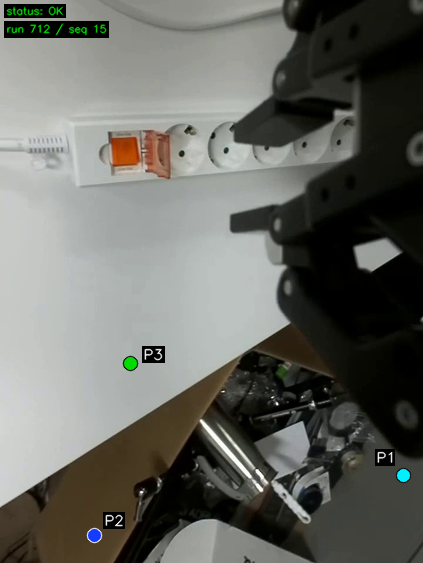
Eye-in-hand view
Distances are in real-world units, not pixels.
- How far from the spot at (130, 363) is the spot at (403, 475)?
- about 34.7 inches
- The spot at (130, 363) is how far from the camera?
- about 17.8 inches
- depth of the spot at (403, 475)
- about 41.1 inches
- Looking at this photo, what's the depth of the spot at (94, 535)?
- about 37.6 inches
